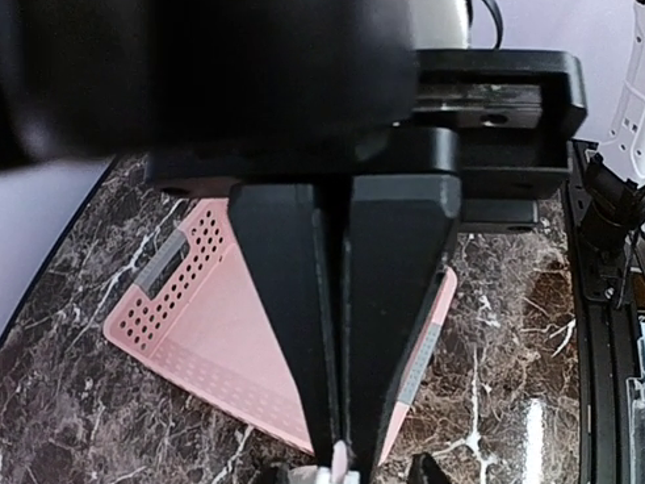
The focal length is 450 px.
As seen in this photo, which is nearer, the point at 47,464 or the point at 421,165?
the point at 421,165

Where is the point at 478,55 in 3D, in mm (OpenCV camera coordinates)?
(30, -36, 79)

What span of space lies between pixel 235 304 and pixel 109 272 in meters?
0.20

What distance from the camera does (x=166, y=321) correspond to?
0.49 m

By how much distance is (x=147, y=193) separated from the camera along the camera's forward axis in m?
0.65

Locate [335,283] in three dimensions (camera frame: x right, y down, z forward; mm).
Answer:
(3, 9, 93)

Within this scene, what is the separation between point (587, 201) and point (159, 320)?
1.879 feet

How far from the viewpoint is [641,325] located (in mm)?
432

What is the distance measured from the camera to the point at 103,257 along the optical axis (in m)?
0.58

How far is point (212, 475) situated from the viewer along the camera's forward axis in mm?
389

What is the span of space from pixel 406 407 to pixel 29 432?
0.43 metres

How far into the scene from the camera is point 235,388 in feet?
1.45

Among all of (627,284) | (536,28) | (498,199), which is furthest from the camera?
(536,28)

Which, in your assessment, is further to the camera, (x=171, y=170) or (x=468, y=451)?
(x=468, y=451)

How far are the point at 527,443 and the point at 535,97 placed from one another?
40.1 centimetres

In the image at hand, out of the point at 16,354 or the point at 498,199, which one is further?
the point at 16,354

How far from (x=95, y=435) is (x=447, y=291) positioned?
398 millimetres

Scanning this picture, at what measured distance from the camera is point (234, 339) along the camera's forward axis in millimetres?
479

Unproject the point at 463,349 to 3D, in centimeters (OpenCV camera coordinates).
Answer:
(14.7, 11.3, 44.9)

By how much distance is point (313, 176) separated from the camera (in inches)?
3.44

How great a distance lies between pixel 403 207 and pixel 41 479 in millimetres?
520

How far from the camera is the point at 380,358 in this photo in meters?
0.09

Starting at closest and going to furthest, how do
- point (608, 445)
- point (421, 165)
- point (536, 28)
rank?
point (421, 165) < point (608, 445) < point (536, 28)
